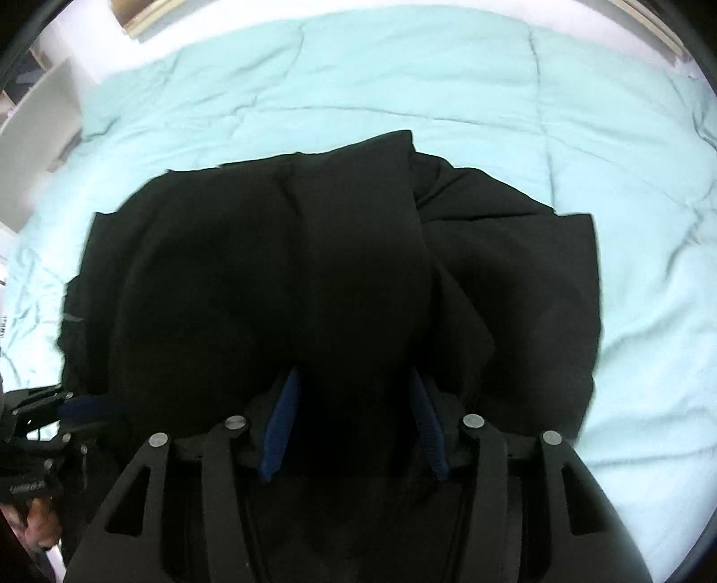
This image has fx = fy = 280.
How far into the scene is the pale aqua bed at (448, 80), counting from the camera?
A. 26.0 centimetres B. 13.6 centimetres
A. 26.0 centimetres

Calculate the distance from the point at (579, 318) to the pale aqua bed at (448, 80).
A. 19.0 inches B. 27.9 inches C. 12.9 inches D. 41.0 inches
C. 12.9 inches

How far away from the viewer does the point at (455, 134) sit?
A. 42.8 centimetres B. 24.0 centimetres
B. 24.0 centimetres

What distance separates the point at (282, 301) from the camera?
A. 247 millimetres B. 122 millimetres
B. 122 millimetres

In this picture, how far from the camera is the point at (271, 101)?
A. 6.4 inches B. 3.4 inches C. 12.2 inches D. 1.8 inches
C. 12.2 inches

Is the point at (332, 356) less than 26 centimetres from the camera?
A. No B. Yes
B. Yes

